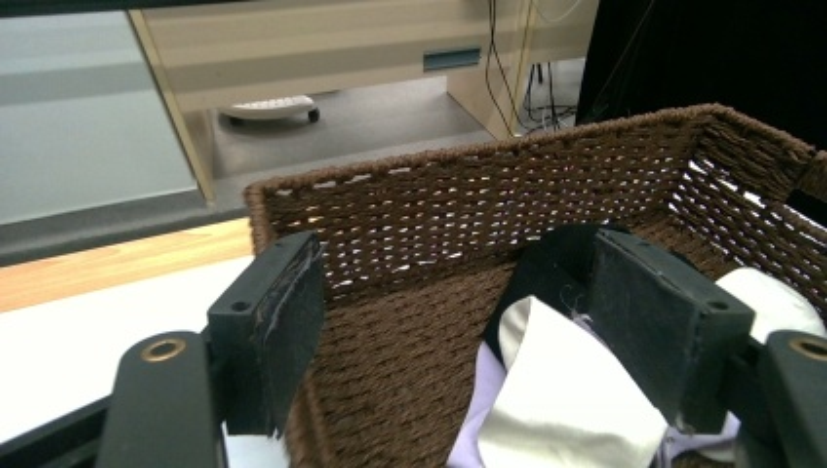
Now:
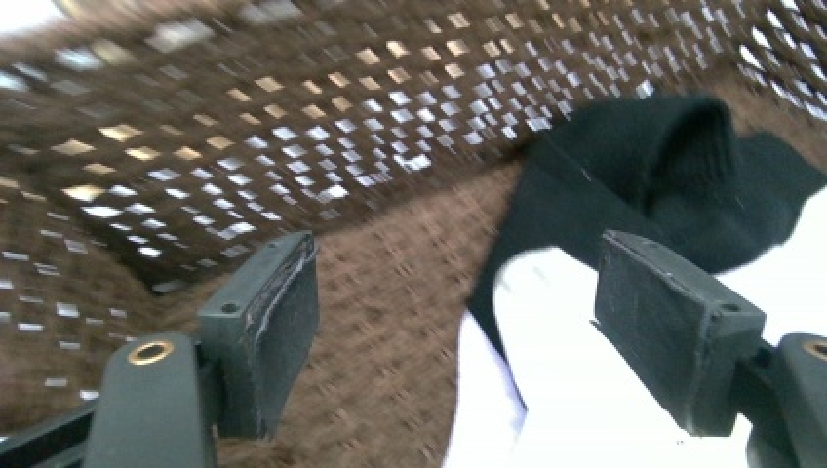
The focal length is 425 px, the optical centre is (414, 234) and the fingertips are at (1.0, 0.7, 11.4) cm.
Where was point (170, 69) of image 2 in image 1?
[350, 193]
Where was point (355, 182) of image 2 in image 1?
[417, 264]
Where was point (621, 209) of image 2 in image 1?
[574, 284]
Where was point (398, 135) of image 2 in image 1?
[447, 238]
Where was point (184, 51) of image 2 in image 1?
[358, 186]
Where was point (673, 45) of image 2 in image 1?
[621, 199]
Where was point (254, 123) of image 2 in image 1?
[375, 221]
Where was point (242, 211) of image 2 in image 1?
[352, 272]
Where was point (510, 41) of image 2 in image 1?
[515, 192]
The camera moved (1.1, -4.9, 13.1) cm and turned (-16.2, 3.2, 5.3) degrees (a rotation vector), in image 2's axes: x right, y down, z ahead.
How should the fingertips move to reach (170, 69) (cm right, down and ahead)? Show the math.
Match in image 1: (350, 193)
Lens distortion: small
Corrected for the turn = (350, 193) rotated by (16.2, -3.2, -5.3) degrees = (310, 72)
Parallax in x = 310 - 170 = 140 px
Pixels from centre = 310 - 414 = -104 px
Depth = (focal length · move right - pixels from centre · move ahead) / parallax = (425 · 1.1 - (-104) · 13.1) / 140 = (467.5 - (-1362.4)) / 140 = 1829.9 / 140 = 13.1 cm
Right of the camera = (x - centre x) · depth / focal length = (170 - 414) · 13.1 / 425 = -7.5 cm
Down from the camera = (y - centre y) · depth / focal length = (69 - 234) · 13.1 / 425 = -5.1 cm
Offset = (right, down, depth) - fingertips = (-7.5, -5.1, 13.1) - (1.0, 0.7, 11.4) = (-8.5, -5.8, 1.7) cm
Between the fingers? no
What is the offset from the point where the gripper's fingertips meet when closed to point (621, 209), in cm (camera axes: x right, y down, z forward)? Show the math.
Match in image 1: (574, 284)
Lens distortion: small
Corrected for the turn = (574, 284) rotated by (16.2, -3.2, -5.3) degrees = (547, 149)
Parallax in x = 547 - 621 = -74 px
Pixels from centre = 547 - 414 = 133 px
Depth = (focal length · move right - pixels from centre · move ahead) / parallax = (425 · 1.1 - 133 · 13.1) / (-74) = (467.5 - 1742.3) / (-74) = -1274.8 / (-74) = 17.2 cm
Right of the camera = (x - centre x) · depth / focal length = (621 - 414) · 17.2 / 425 = 8.4 cm
Down from the camera = (y - centre y) · depth / focal length = (209 - 234) · 17.2 / 425 = -1.0 cm
Offset = (right, down, depth) - fingertips = (8.4, -1.0, 17.2) - (1.0, 0.7, 11.4) = (7.4, -1.7, 5.8) cm
Between the fingers? no
